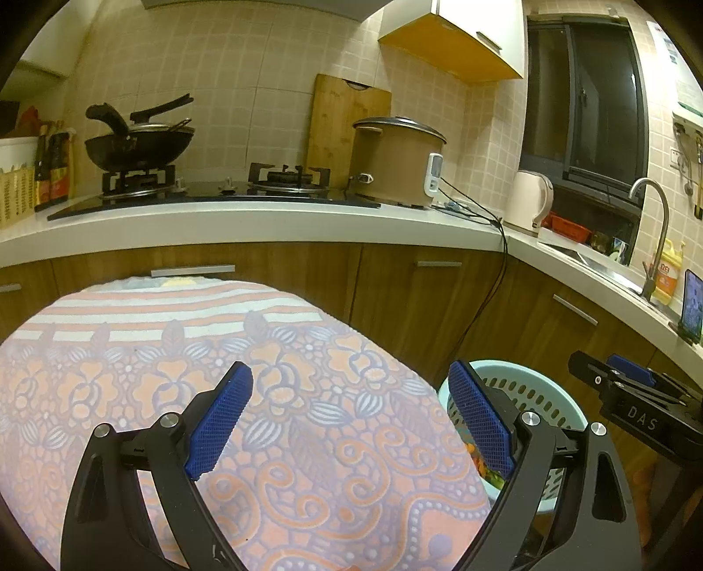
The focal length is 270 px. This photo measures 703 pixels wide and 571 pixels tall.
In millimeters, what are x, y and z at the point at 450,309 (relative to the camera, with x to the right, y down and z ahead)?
(264, 50, 687)

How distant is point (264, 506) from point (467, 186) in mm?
1332

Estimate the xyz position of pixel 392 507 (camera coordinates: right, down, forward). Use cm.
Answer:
(2.8, 14.7, 13.8)

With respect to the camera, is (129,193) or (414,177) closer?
(129,193)

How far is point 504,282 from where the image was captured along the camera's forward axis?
0.68m

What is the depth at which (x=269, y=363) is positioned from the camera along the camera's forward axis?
0.804 ft

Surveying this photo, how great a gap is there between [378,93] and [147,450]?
1.15 m

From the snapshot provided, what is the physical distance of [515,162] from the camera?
1.05 meters

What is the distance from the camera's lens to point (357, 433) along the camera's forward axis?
0.642 feet

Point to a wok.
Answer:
[139, 147]

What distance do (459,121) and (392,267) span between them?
1038 millimetres

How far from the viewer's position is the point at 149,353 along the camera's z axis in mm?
214

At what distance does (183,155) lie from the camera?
698mm

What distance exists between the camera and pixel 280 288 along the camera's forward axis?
1.502ft

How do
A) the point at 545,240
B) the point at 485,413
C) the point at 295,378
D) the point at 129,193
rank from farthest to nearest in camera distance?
the point at 545,240, the point at 129,193, the point at 295,378, the point at 485,413

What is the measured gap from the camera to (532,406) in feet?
1.18

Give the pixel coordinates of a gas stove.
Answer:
[211, 189]

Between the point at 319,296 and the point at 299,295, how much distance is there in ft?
0.13

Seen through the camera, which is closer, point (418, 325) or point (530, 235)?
point (418, 325)
